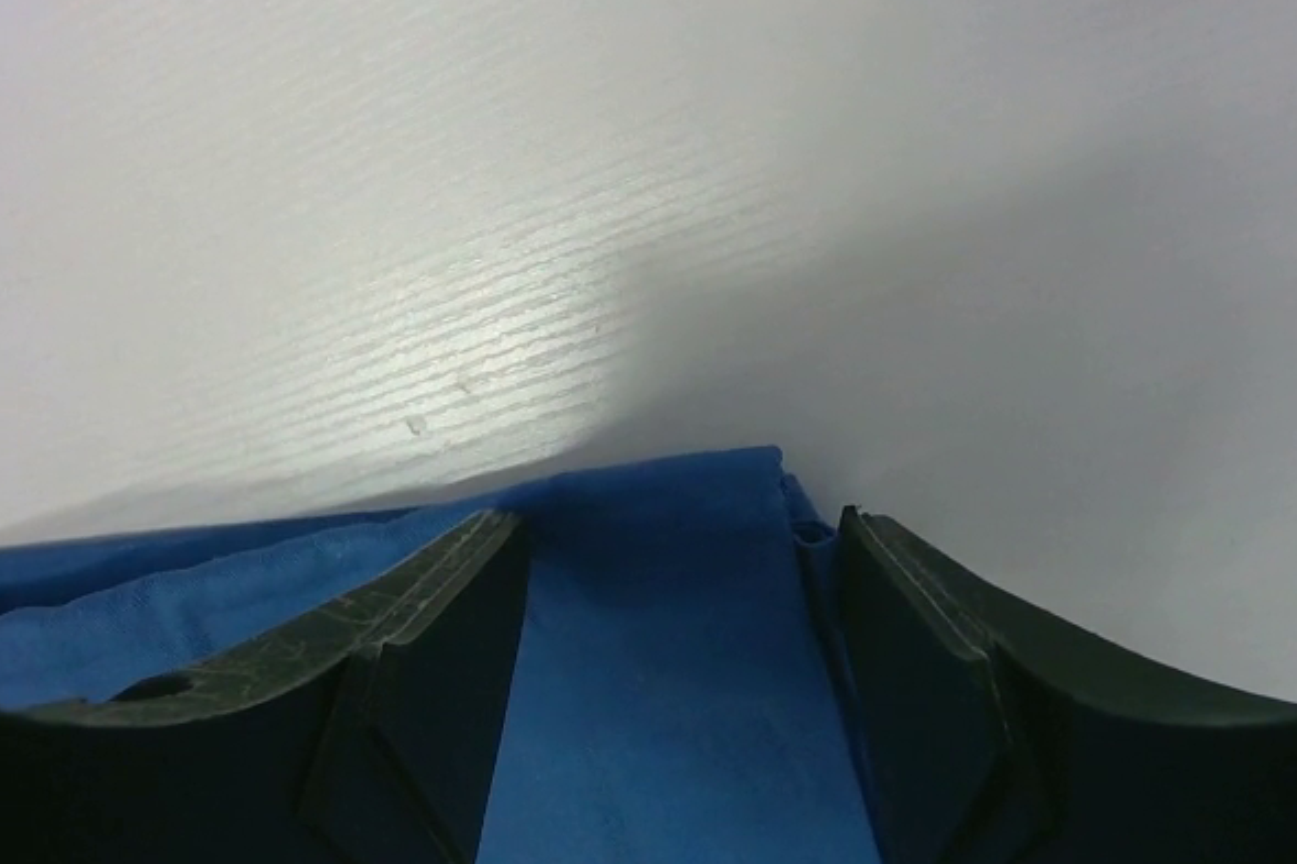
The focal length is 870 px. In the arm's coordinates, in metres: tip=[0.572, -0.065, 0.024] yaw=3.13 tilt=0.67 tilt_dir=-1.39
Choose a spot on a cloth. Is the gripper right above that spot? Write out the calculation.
Cloth: pixel (678, 792)
Spot straight below the gripper: (664, 519)
Offset right in the picture ≈ 0.003 m
Offset up in the picture ≈ -0.055 m
Picture right, in the arm's axes = (cos(yaw), sin(yaw)) = (cos(3.13), sin(3.13)) = (-1.000, 0.012)
Picture up, in the arm's axes = (-sin(yaw), cos(yaw)) = (-0.012, -1.000)
Move = offset right · picture right + offset up · picture up = 0.003 · (-1.000, 0.012) + (-0.055) · (-0.012, -1.000) = (-0.002, 0.055) m
Target = tip + move = (0.572, -0.065) + (-0.002, 0.055) = (0.570, -0.010) m
Distance to move = √((-0.002)² + 0.055²) = 0.055 m
Lined up (within 0.02 m)? 0.055 ≥ 0.02, so no
